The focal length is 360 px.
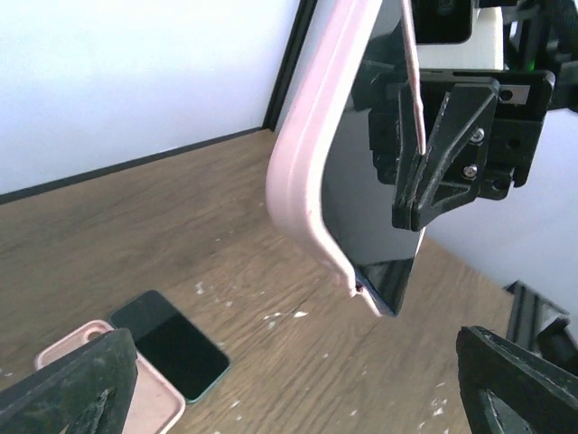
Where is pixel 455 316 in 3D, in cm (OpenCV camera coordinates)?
(29.2, 17.2, 63.0)

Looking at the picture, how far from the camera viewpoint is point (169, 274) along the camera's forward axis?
1.654 feet

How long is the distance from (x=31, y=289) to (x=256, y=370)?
0.951ft

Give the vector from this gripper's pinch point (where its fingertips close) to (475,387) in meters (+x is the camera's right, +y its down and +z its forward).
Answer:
(0.043, 0.005, -0.011)

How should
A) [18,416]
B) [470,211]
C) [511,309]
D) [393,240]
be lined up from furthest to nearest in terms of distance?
[470,211], [511,309], [393,240], [18,416]

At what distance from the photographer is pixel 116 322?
41.7 centimetres

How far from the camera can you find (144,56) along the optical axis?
588mm

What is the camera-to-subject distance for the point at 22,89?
1.560ft

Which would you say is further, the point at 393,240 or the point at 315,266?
the point at 315,266

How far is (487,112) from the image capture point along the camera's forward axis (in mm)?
169

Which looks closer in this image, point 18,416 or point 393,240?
point 18,416

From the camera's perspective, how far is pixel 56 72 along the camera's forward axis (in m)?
0.496

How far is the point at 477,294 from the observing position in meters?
0.698

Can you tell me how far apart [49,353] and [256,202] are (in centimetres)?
41.3

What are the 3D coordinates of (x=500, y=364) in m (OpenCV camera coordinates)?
(0.043, 0.030, 0.073)

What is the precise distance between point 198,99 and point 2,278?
0.484 meters

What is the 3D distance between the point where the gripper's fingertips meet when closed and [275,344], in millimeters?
401

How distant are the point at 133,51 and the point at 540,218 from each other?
0.819 metres

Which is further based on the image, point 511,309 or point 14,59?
point 511,309

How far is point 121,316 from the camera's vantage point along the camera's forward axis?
1.390 ft

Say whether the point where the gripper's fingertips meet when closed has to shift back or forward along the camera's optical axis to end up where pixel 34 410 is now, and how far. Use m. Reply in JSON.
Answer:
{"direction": "back", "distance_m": 0.036}

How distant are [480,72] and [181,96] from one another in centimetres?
63.4

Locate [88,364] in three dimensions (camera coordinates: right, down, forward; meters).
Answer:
(-0.043, 0.030, 0.073)

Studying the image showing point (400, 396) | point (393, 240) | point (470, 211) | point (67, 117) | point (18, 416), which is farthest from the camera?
point (470, 211)

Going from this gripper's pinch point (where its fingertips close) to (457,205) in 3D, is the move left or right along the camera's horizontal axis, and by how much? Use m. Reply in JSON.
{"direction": "right", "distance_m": 0.088}

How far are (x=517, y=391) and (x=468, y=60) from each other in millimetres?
174

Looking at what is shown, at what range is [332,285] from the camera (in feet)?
1.938
